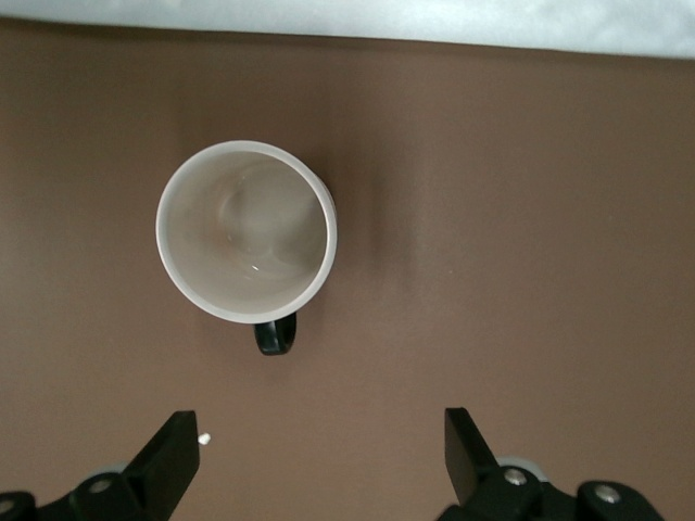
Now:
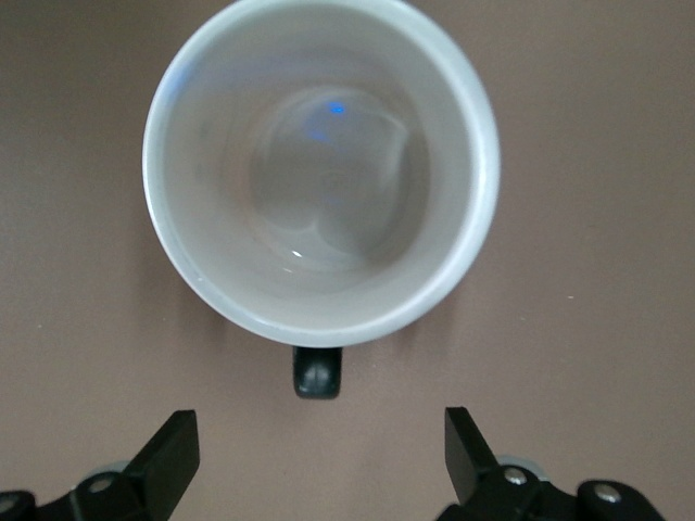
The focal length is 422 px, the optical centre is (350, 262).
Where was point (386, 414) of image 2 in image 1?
[342, 368]
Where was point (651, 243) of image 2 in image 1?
[499, 226]
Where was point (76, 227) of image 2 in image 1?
[121, 276]
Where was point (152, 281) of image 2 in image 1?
[174, 303]
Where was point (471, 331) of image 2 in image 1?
[388, 304]
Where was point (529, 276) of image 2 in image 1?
[420, 261]
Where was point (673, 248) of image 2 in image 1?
[516, 227]
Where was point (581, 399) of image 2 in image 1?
[475, 340]
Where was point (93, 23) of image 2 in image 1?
[113, 148]
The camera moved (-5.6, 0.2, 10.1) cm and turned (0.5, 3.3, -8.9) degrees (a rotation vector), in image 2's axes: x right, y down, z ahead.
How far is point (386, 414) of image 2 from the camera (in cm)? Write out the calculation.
Same point in image 1: (342, 368)
Lens distortion: small
Corrected for the turn = (342, 368) rotated by (-0.5, -3.3, 8.9) degrees = (301, 368)
Shift in x = 301 - 386 = -85 px
Pixels from centre = 301 - 350 = -49 px
Depth = (focal length × move right - pixels from centre × move ahead) / shift = (422 × (-5.6) - (-49) × 10.1) / (-85) = (-2363.2 - (-494.9)) / (-85) = -1868.3 / (-85) = 22.0 cm
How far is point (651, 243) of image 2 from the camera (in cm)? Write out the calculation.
Same point in image 1: (499, 226)
Lens distortion: small
Corrected for the turn = (499, 226) rotated by (-0.5, -3.3, 8.9) degrees = (476, 251)
Shift in x = 476 - 651 = -175 px
Pixels from centre = 476 - 350 = 126 px
Depth = (focal length × move right - pixels from centre × move ahead) / shift = (422 × (-5.6) - 126 × 10.1) / (-175) = (-2363.2 - 1272.6) / (-175) = -3635.8 / (-175) = 20.8 cm
